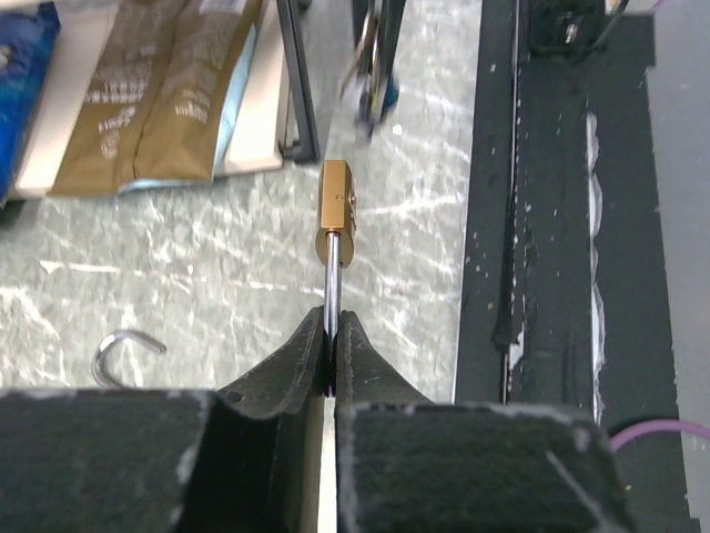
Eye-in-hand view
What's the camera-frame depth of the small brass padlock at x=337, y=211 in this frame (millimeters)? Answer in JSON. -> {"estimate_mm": 135}
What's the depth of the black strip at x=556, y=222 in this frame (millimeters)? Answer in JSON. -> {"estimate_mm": 372}
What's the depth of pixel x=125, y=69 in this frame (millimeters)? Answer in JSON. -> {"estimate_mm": 464}
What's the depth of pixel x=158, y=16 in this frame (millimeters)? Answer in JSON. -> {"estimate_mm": 473}
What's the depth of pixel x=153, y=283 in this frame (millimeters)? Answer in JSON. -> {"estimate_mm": 421}
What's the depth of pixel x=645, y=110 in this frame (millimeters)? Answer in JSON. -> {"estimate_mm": 389}
